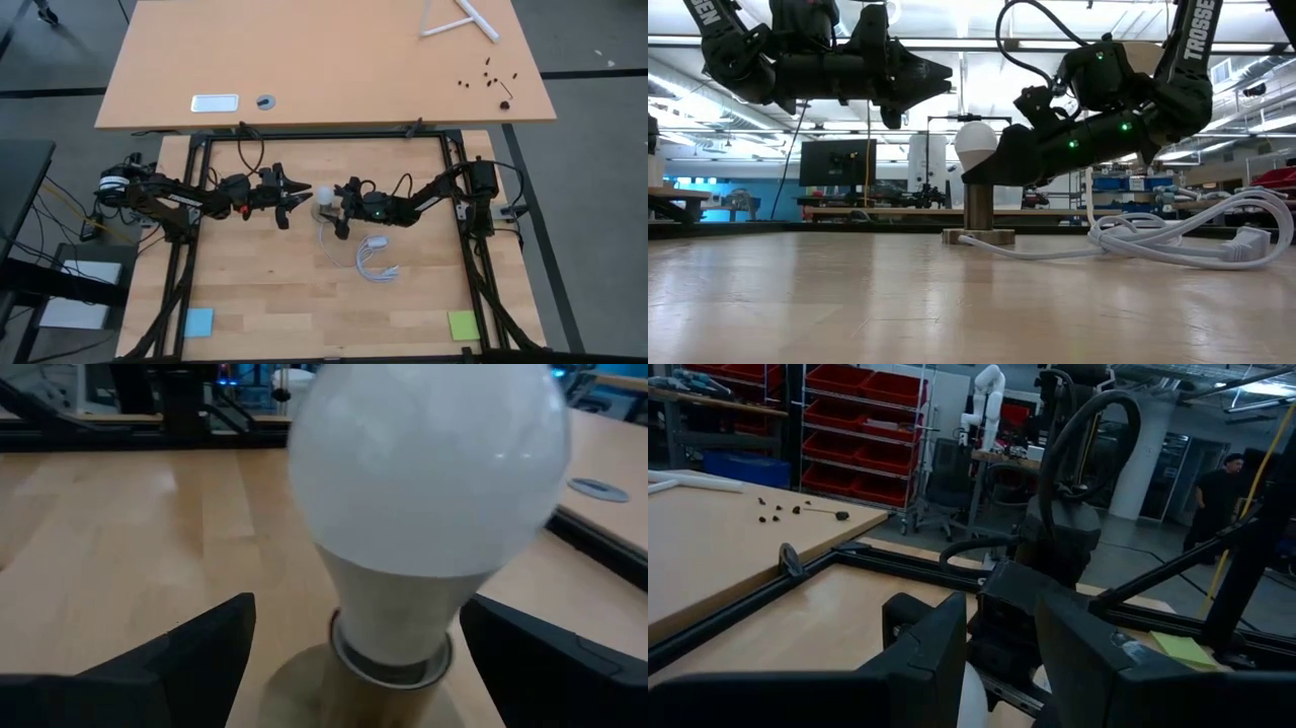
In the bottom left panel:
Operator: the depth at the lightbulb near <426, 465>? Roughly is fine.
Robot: 57 mm
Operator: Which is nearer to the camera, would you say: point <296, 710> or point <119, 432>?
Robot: point <296, 710>
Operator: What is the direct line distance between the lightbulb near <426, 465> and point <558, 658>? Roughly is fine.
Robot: 49 mm
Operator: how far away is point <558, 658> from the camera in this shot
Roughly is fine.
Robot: 67 mm
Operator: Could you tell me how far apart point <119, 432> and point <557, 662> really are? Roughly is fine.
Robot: 497 mm
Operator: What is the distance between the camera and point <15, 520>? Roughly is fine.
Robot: 273 mm
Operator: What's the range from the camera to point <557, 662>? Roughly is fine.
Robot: 67 mm
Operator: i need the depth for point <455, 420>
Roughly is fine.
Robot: 56 mm
